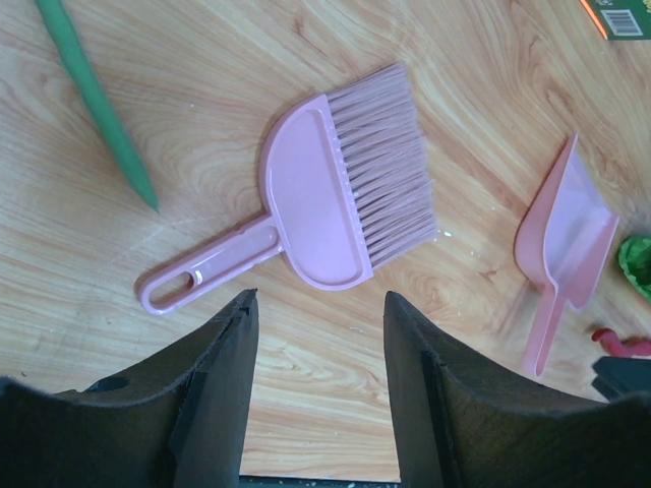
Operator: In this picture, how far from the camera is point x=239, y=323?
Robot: about 0.109 meters
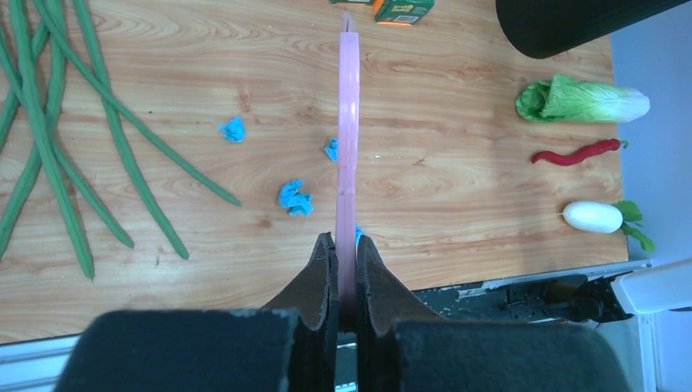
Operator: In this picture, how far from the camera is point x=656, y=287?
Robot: about 0.463 meters
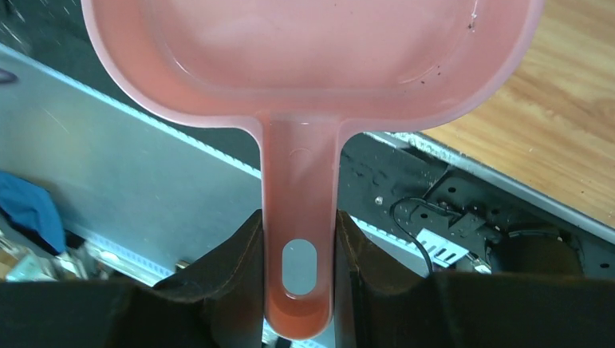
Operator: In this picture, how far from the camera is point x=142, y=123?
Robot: about 0.354 meters
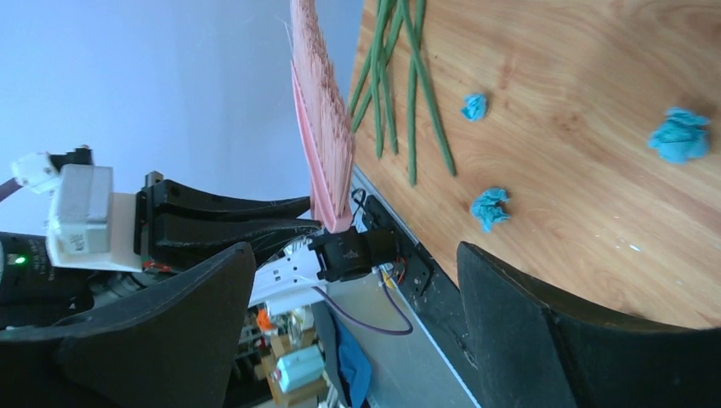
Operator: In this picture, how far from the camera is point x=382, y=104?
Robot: about 0.600 meters
